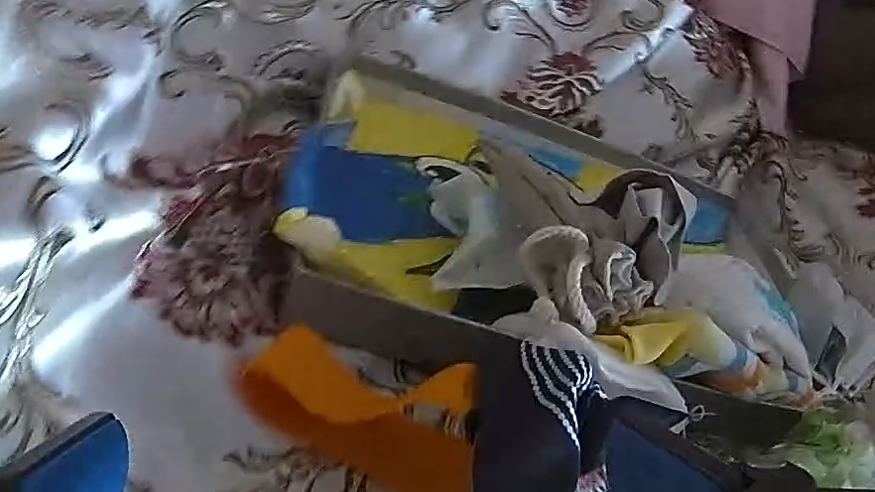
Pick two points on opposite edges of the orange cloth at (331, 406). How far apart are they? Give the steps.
Physical size ~ 8.2 cm
Edges: (238, 386), (448, 433)
Size in the image = sqrt((448 - 238)**2 + (433 - 386)**2) = 215 px
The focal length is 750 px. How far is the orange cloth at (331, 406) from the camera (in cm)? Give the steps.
Depth = focal length * physical size / size in the image = 750 * 8.2 / 215 = 28.6 cm
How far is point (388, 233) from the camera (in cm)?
42.2
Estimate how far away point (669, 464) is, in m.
0.11
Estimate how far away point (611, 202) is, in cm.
39.0
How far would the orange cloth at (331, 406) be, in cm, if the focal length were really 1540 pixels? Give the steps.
Depth = focal length * physical size / size in the image = 1540 * 8.2 / 215 = 58.7 cm
